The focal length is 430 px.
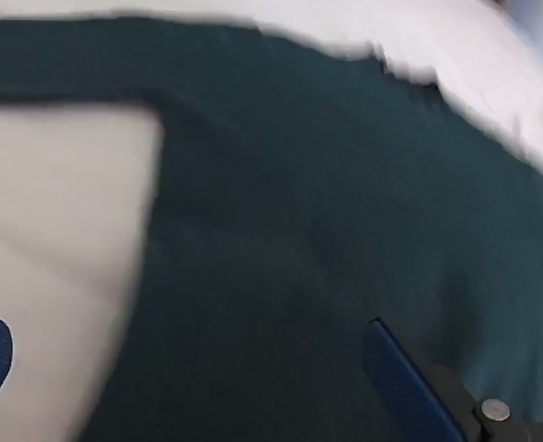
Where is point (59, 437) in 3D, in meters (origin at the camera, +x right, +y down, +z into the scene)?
(-0.088, 0.098, 0.153)

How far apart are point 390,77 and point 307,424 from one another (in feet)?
1.31

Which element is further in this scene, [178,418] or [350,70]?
[350,70]

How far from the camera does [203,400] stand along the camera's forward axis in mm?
180

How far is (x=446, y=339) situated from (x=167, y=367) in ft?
0.60

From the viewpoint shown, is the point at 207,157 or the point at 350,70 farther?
the point at 350,70

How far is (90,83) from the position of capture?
0.923ft

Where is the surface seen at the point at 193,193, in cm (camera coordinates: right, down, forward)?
(-4.7, -1.7, 25.4)

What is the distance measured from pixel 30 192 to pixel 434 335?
26.6cm

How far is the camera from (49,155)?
23.7 centimetres

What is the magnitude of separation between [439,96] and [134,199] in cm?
40.7

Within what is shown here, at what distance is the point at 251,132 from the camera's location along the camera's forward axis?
0.986ft

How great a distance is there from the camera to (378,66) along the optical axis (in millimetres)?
469

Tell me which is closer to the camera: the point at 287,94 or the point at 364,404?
the point at 364,404

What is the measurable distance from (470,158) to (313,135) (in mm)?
195

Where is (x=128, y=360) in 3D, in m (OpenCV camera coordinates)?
(-0.064, 0.066, 0.182)

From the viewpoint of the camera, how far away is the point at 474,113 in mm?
538

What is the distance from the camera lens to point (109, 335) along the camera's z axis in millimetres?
191

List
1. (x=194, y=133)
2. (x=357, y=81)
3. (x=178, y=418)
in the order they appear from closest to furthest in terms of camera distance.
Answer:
1. (x=178, y=418)
2. (x=194, y=133)
3. (x=357, y=81)

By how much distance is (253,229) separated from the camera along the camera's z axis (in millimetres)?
255

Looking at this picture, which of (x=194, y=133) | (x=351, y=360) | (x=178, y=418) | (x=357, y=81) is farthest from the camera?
(x=357, y=81)

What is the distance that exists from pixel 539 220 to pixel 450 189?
0.491 ft

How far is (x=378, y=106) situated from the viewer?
397 mm
